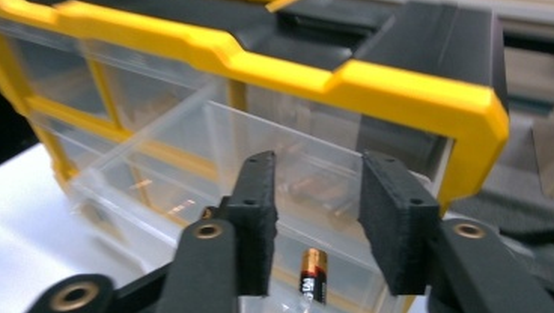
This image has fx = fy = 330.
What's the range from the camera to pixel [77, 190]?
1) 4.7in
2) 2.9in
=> 1
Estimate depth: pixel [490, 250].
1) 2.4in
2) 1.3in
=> 1
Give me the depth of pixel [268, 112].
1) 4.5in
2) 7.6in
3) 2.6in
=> 2
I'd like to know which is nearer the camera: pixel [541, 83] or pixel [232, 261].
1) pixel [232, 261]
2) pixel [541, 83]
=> 1
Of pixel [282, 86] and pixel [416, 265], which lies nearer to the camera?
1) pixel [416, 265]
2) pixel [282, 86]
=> 1
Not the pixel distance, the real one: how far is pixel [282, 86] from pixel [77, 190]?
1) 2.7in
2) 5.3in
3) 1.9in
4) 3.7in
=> 4
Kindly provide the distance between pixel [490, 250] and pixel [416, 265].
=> 0.7in
